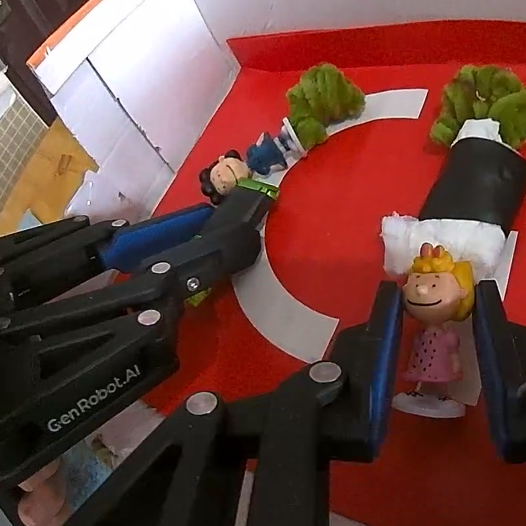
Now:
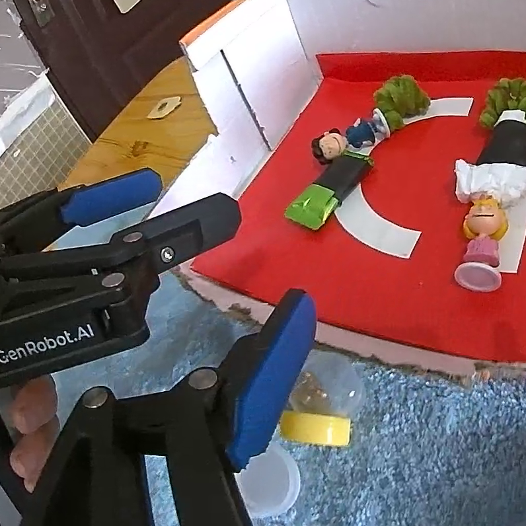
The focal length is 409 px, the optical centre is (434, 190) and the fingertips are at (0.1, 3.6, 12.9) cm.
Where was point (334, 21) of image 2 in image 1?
out of view
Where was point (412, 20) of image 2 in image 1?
out of view
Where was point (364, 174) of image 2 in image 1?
[269, 217]
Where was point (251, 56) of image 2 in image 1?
[131, 58]
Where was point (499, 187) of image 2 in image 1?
[453, 258]
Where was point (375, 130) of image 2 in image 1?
[286, 149]
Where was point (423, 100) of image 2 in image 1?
[354, 99]
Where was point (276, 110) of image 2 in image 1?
[175, 120]
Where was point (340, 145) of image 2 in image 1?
[237, 176]
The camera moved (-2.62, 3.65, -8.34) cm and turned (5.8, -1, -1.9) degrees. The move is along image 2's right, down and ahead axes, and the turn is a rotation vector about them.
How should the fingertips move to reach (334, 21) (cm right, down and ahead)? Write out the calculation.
Same point in image 1: out of view, so can't triangulate
Depth: about 29.1 cm
Right of the camera: about -7.8 cm
Down from the camera: about -13.1 cm
Offset = (right, down, depth) - fingertips = (-7.8, -13.1, 29.1) - (0.1, 3.6, 12.9) = (-7.9, -16.7, 16.2) cm
Would closing now pinch that exact spot? no
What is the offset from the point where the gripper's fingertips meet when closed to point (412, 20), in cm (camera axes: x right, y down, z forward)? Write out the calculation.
Same point in image 1: out of view, so can't triangulate
Depth: about 27.5 cm
Right of the camera: about -1.6 cm
Down from the camera: about -12.2 cm
Offset = (right, down, depth) - fingertips = (-1.6, -12.2, 27.5) - (0.1, 3.6, 12.9) = (-1.7, -15.8, 14.6) cm
Would closing now pinch that exact spot? no
